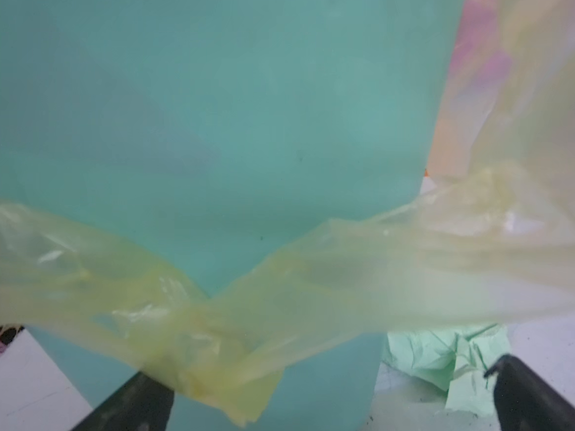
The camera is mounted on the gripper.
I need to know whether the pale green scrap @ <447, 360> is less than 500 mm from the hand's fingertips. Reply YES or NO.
YES
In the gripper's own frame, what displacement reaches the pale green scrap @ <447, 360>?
right 85 mm, down 127 mm, forward 103 mm
